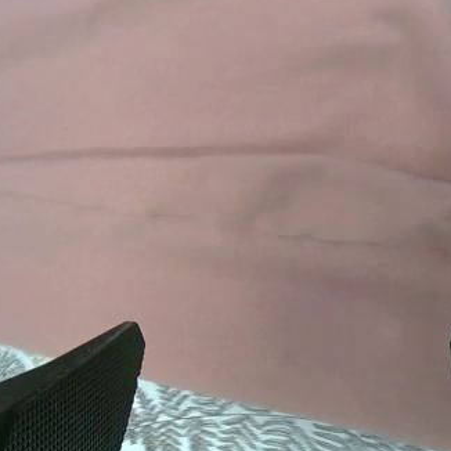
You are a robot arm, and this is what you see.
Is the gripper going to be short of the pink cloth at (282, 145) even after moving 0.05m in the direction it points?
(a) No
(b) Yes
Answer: (b)
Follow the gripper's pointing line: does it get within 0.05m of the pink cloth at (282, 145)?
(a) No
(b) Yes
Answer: (b)
